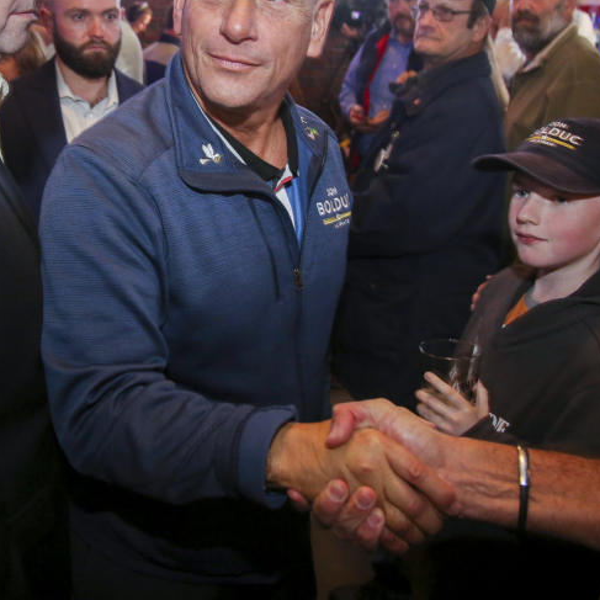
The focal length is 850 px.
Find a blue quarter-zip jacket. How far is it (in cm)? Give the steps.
Pixel: (185, 333)
Edges: (178, 56), (185, 577)
Apparent size = sqrt((185 - 178)^2 + (577 - 56)^2) = 521 px
True size: about 65.4 cm
Depth = focal length * true size / apparent size = 850 * 65.4 / 521 = 106.7 cm
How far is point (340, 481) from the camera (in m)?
1.00
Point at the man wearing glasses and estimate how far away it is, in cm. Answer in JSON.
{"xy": [423, 196], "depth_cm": 176.0}
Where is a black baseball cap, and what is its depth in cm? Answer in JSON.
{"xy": [577, 159], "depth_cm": 128.0}
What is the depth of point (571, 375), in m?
1.14
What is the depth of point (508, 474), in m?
1.02
